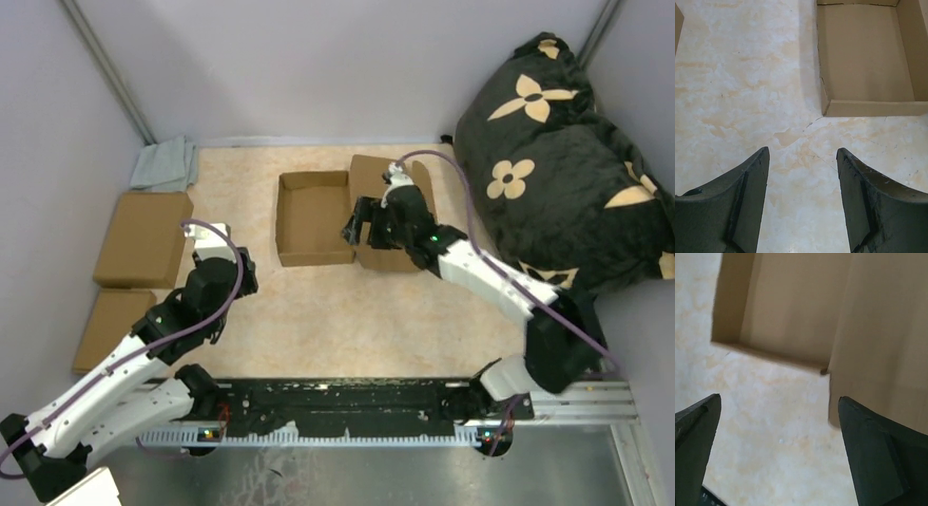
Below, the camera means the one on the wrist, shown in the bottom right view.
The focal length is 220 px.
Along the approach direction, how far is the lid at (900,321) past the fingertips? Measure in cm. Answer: 8.8 centimeters.
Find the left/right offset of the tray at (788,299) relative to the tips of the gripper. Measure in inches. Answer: Right: 0.5 inches.
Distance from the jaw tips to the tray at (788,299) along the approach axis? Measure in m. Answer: 0.212 meters.
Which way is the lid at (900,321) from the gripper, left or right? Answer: Right.
